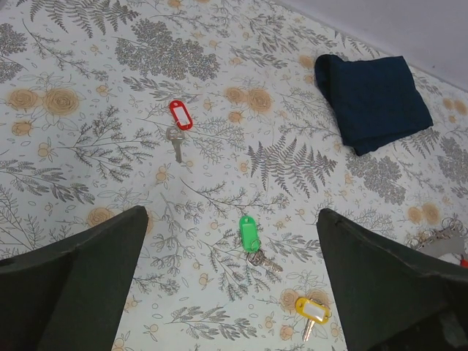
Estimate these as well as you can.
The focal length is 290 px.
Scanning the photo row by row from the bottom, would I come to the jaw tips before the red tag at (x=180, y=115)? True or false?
true
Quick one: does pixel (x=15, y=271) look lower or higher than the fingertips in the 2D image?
lower
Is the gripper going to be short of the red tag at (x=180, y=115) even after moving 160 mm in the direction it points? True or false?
true
